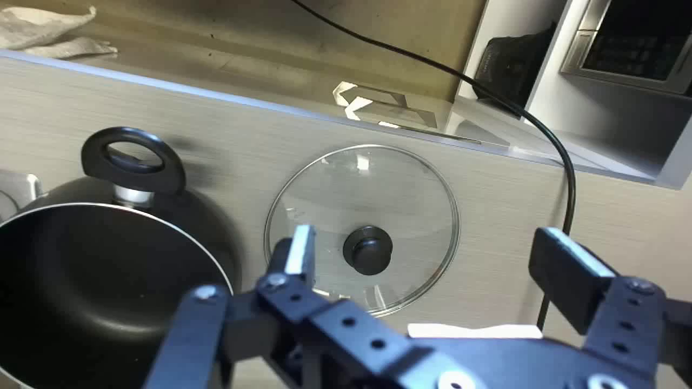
The width across the knob near <368, 246> works out to 5.9 cm.
